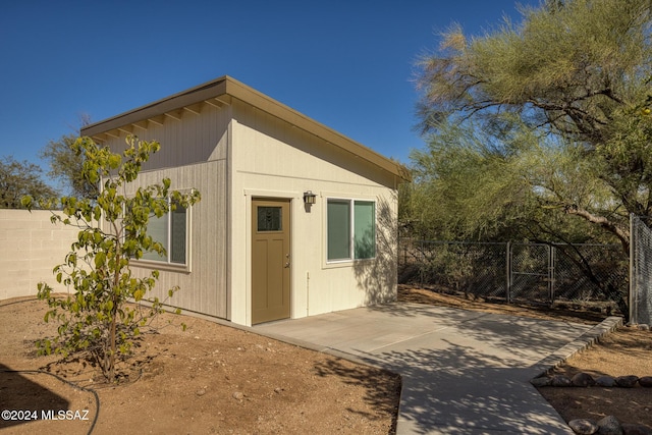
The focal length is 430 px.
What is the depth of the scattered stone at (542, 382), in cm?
431.2
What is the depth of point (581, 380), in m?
4.348
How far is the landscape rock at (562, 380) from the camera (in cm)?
430.5
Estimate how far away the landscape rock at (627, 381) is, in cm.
433.6
